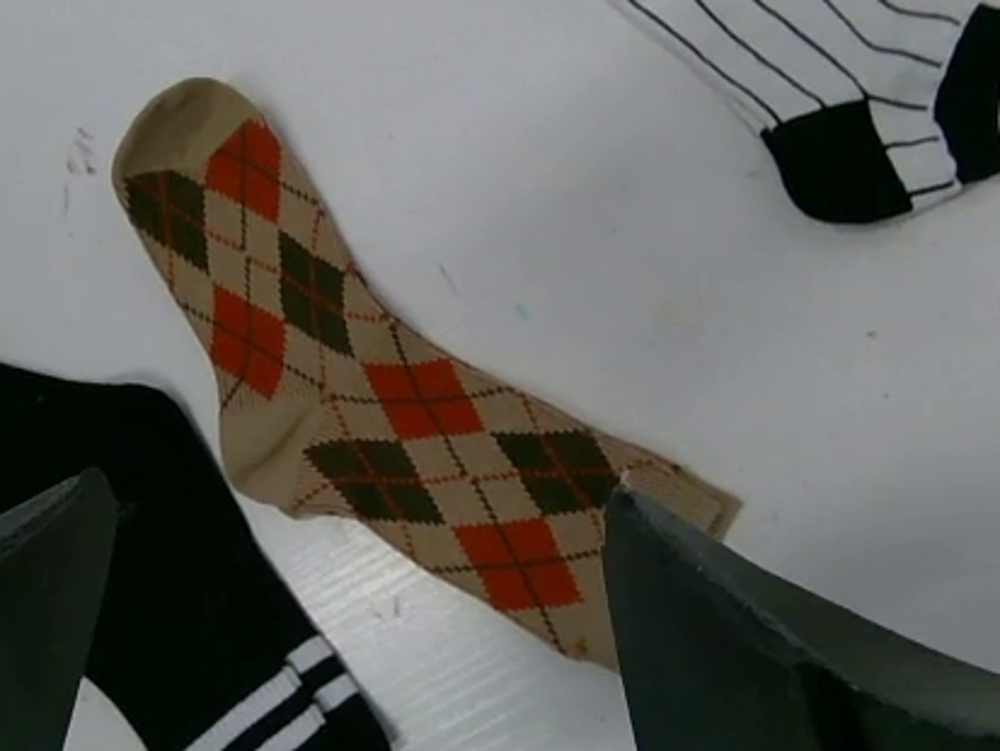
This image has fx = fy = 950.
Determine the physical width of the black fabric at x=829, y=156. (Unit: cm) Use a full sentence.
The physical width of the black fabric at x=829, y=156 comes out to 3.8 centimeters.
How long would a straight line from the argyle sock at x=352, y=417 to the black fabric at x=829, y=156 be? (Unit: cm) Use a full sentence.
As the crow flies, the argyle sock at x=352, y=417 to the black fabric at x=829, y=156 is 20.5 centimeters.
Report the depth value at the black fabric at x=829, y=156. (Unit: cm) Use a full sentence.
In camera coordinates, the black fabric at x=829, y=156 has a depth of 34.8 centimeters.
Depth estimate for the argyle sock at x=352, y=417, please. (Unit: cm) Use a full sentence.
Measured from the camera, the argyle sock at x=352, y=417 is 38.0 centimeters away.
